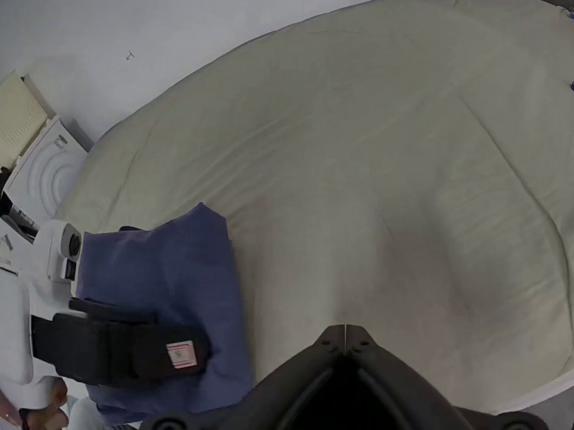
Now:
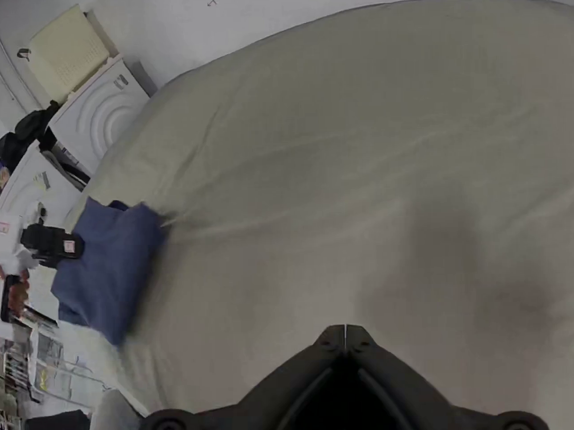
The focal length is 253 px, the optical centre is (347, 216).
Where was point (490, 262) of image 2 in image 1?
[279, 207]
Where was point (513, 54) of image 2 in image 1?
[352, 50]
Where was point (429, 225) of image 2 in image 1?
[243, 194]
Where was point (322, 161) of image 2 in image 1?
[191, 173]
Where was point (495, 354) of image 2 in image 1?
[280, 270]
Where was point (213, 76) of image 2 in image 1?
[135, 125]
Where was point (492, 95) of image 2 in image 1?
[315, 90]
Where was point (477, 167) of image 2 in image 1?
[283, 147]
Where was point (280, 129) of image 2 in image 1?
[171, 158]
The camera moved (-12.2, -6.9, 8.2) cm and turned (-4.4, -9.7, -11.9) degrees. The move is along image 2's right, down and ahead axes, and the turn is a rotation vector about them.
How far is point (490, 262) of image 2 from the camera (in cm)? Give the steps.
Match in image 1: (279, 207)
Lens distortion: too large to triangulate
Depth ≈ 16.1 cm
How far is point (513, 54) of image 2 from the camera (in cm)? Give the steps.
Match in image 1: (352, 50)
Lens distortion: too large to triangulate
Depth ≈ 29.1 cm
